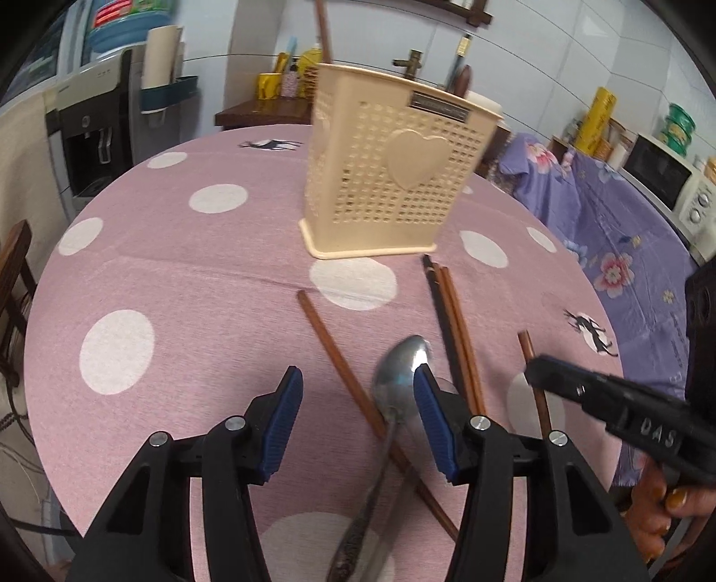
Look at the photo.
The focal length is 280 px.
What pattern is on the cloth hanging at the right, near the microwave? Flowers
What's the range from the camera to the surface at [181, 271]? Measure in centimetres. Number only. 18.7
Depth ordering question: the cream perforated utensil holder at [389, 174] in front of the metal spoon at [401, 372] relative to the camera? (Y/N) N.
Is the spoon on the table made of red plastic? No, it's silver metal.
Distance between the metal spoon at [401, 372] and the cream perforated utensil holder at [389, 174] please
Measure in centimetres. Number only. 13.6
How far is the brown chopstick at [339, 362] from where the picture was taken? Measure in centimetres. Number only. 16.5
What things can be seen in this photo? A basket holding utensils, a spoon and chopsticks on a table, a water dispenser, a paper roll, a microwave, a flowered cloth, and a hand-held gripper with part of a person's hand.
